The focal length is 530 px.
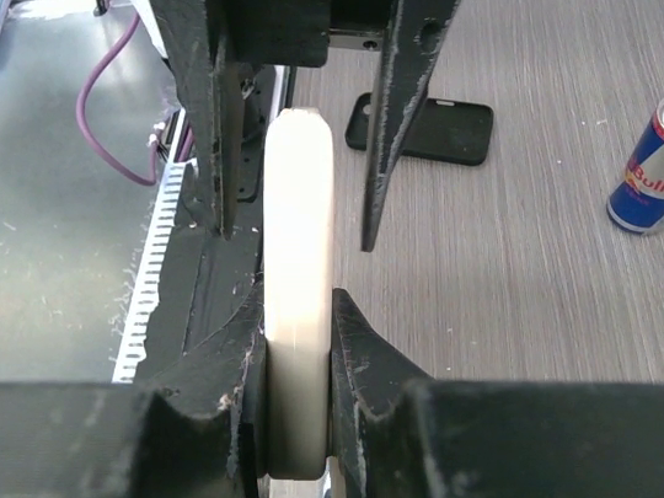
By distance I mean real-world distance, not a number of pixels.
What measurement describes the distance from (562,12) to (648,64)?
0.118m

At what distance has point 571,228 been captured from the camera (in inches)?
19.81

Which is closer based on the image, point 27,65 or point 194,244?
point 194,244

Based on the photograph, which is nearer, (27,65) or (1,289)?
(1,289)

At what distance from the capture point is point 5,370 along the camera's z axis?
1.713 ft

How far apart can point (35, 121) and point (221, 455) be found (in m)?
0.761

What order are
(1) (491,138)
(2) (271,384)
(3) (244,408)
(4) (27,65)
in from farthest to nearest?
(4) (27,65) > (1) (491,138) > (2) (271,384) > (3) (244,408)

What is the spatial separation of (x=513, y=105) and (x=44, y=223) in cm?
54.5

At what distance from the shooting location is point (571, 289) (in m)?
0.477

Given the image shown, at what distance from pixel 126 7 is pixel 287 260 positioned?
81.8 centimetres

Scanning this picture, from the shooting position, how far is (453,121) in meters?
0.576

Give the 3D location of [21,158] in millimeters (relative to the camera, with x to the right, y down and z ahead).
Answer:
(-397, -116, 658)

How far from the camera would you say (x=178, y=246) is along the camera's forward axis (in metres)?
0.558

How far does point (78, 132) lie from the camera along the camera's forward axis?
0.662 m

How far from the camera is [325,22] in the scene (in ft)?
0.601

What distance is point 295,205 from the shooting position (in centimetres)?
9.2

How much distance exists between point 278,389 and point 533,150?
0.514m

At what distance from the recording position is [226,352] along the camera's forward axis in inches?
3.68

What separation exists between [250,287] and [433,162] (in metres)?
0.230

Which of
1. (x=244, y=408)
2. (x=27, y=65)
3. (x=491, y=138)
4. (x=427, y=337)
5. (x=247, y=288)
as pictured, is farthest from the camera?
(x=27, y=65)

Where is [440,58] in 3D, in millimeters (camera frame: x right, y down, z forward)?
(128, -226, 627)

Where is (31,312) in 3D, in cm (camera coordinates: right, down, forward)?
(-31.8, 6.8, 54.9)

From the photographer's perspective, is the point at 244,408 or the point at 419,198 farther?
the point at 419,198
